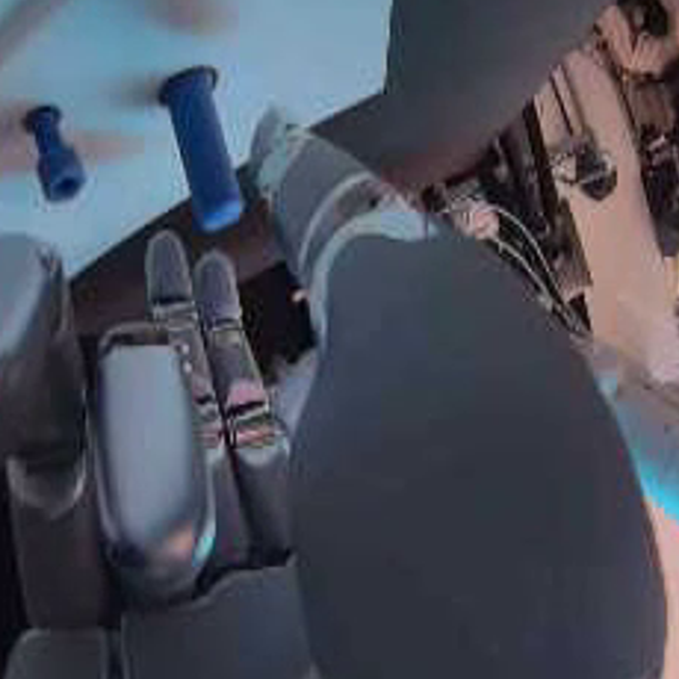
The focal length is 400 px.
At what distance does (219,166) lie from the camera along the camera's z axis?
0.116 meters

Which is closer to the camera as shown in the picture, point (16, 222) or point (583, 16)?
point (16, 222)

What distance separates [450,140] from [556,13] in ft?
0.667

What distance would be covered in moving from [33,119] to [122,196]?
0.090 meters

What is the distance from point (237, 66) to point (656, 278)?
3.086m

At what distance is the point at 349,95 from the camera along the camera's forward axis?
0.210 meters

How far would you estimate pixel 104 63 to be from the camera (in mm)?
92

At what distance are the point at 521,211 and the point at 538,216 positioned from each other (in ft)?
0.091

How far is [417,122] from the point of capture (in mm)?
311

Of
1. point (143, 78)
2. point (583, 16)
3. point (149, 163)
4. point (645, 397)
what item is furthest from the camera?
point (645, 397)

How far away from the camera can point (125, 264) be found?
11.34 inches

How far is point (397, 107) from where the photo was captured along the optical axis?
0.857ft

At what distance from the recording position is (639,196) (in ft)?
7.056

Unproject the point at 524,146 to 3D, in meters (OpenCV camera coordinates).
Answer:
(0.286, -0.236, 0.548)

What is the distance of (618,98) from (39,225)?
2.988 meters

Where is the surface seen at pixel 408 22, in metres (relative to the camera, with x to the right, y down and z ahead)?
(0.034, -0.120, 0.164)

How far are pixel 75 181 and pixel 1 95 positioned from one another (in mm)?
30

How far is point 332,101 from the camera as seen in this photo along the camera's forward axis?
20.6 centimetres

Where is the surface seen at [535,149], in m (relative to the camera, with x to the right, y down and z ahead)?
(0.313, -0.240, 0.561)

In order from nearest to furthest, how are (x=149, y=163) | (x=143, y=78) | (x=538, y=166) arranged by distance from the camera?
1. (x=143, y=78)
2. (x=149, y=163)
3. (x=538, y=166)

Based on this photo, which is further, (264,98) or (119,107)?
(264,98)

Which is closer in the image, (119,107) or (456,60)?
(119,107)

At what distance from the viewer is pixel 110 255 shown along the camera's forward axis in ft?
0.815
